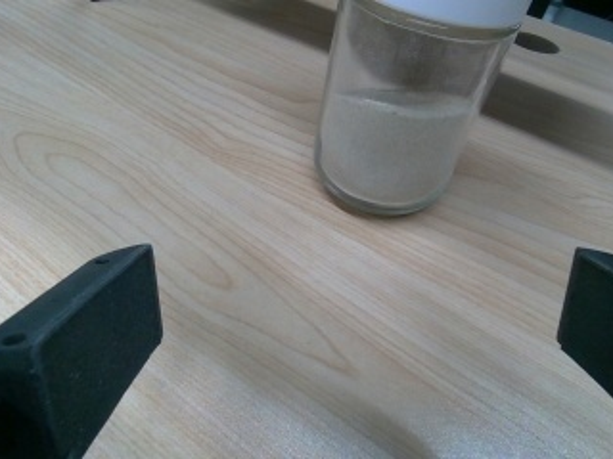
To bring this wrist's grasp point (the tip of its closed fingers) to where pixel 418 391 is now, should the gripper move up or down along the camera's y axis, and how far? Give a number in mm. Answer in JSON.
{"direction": "down", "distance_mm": 28}

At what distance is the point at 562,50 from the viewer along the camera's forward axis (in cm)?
25.1

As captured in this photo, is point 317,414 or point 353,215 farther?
point 353,215

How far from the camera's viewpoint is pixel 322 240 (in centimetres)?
11.4

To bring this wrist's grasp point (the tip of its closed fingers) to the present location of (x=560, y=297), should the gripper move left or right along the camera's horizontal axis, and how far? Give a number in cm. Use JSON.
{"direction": "right", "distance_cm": 5.6}

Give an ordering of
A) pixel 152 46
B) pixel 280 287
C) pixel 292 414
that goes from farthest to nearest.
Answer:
1. pixel 152 46
2. pixel 280 287
3. pixel 292 414

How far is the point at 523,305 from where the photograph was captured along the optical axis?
0.107 metres

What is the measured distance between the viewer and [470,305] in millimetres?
105

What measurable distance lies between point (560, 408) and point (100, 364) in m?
0.091

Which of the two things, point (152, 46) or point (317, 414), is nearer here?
point (317, 414)

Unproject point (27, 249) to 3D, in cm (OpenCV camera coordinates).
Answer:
(-6.6, 0.5, 10.1)

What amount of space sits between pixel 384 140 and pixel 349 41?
0.025m

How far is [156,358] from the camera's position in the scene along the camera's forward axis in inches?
3.37

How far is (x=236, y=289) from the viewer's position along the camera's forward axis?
0.100 meters

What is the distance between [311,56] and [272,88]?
40 millimetres

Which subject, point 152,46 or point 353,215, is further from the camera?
point 152,46

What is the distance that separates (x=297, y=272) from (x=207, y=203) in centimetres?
3.4

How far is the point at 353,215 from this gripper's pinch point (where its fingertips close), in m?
0.015

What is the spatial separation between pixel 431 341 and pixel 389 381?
0.60 inches

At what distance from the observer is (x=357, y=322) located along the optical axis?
0.319 ft

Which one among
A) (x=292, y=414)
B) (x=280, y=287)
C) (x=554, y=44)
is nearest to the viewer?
(x=292, y=414)

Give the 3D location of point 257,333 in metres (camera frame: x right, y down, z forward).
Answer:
(-0.011, 0.023, 0.092)

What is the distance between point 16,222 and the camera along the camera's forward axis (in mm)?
106

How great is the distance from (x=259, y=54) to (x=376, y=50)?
114mm

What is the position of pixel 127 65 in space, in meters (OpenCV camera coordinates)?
(-0.071, -0.065, 0.168)

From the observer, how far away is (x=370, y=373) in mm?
89

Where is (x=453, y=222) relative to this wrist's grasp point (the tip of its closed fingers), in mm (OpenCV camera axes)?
(32, -9, 14)
